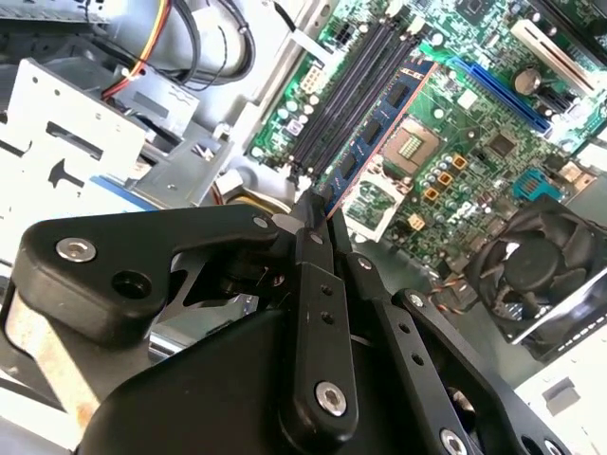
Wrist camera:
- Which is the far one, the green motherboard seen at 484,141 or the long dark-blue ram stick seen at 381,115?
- The green motherboard sits farther back.
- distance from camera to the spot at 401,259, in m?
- Roughly 0.392 m from the viewpoint.
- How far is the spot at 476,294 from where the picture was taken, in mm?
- Roughly 308 mm.
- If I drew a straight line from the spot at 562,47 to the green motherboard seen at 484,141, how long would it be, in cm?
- About 8.7 cm, straight-line.
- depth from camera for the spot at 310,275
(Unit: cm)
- 9.5 cm.
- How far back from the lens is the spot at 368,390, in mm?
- Roughly 76 mm from the viewpoint.
